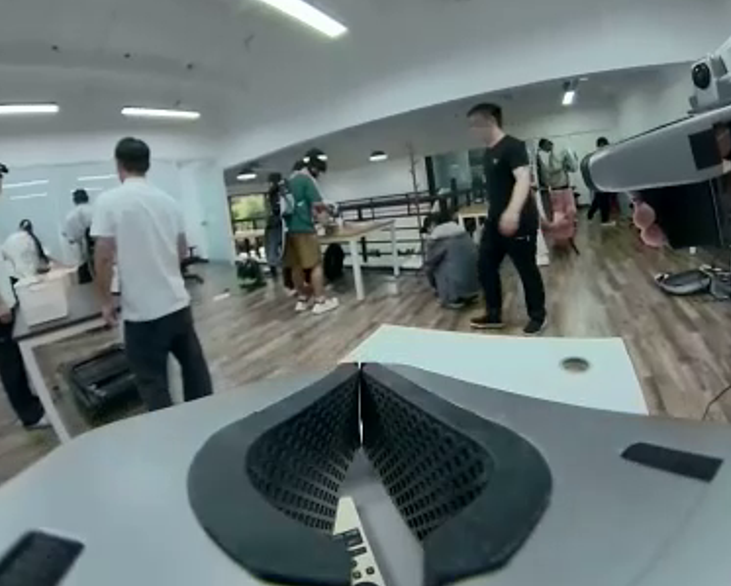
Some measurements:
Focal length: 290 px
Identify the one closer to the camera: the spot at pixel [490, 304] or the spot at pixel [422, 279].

The spot at pixel [490, 304]

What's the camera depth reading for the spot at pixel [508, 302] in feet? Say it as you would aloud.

Nine feet

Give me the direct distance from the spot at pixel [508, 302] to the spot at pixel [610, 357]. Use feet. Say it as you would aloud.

Seven feet

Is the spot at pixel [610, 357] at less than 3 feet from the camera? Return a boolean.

True

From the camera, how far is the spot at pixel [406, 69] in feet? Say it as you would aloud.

Ten feet

